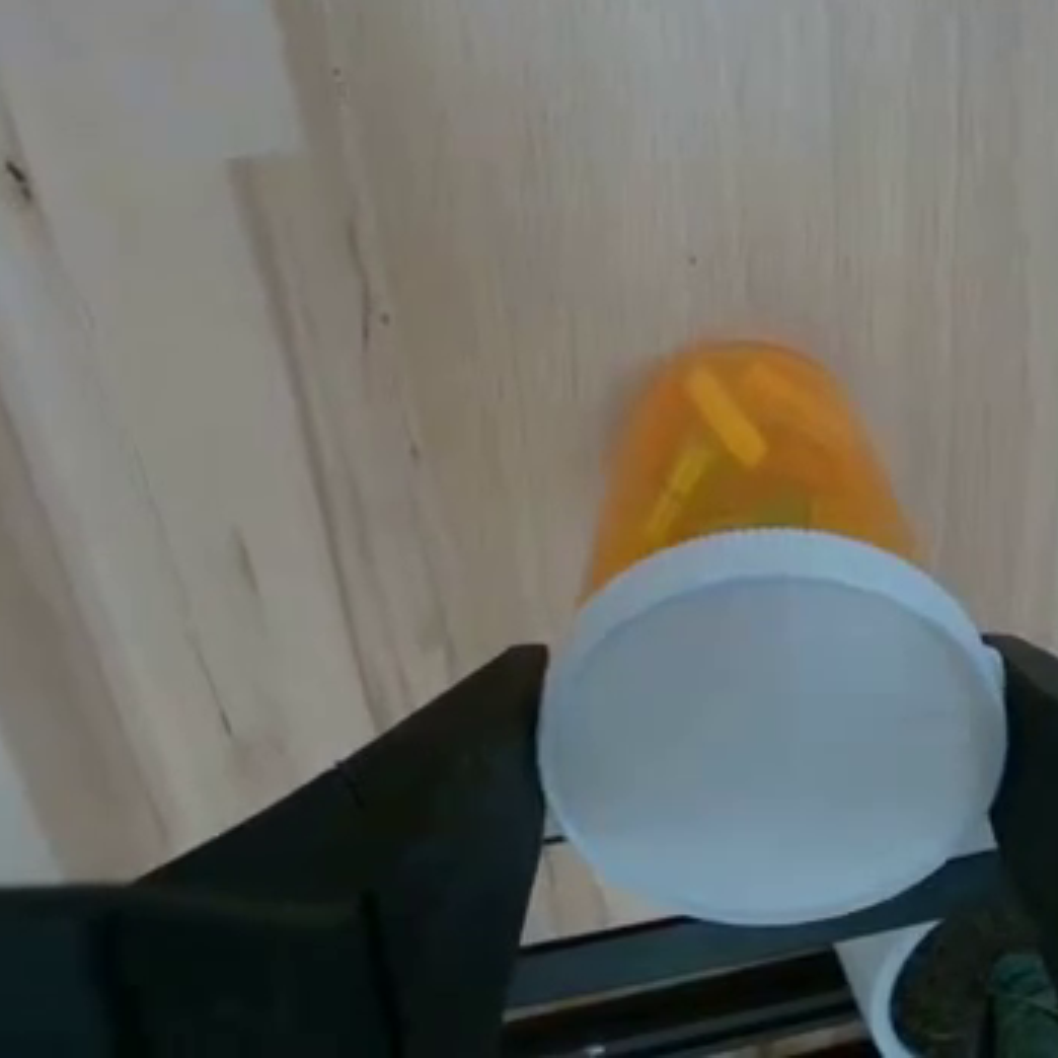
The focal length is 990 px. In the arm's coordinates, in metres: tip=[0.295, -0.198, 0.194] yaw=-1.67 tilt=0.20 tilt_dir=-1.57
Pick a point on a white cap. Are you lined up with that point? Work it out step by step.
White cap: pixel (770, 712)
Going straight down, the gripper lands at: (758, 681)
Offset right in the image ≈ -0.004 m
Offset up in the image ≈ 0.007 m (as if seen from straight overhead; perspective puts the point's pixel below the landing spot)
Image right, in the arm's axes = (cos(yaw), sin(yaw)) = (cos(-1.67), sin(-1.67)) = (-0.099, -0.995)
Image up, in the arm's axes = (-sin(yaw), cos(yaw)) = (0.995, -0.099)
Move = offset right × image right + offset up × image up = -0.004 × (-0.099, -0.995) + 0.007 × (0.995, -0.099) = (0.007, 0.003) m
Goal = tip + move = (0.295, -0.198) + (0.007, 0.003) = (0.302, -0.195) m
Length of the move = √(0.007² + 0.003²) = 0.008 m
Lined up (within 0.02 m)? 0.008 < 0.02, so yes
